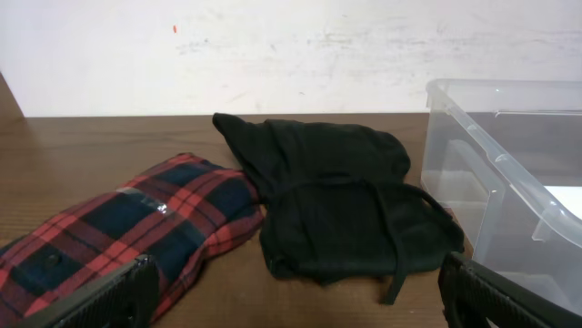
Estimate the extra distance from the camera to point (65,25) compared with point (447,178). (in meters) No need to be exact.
The difference in camera distance, point (65,25) minus point (447,178), is 0.21 m.
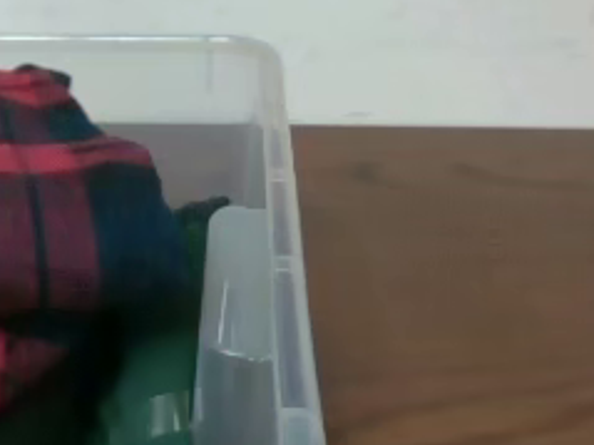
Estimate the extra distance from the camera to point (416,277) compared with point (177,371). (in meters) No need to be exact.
The difference in camera distance, point (416,277) minus point (177,371), is 0.19 m.
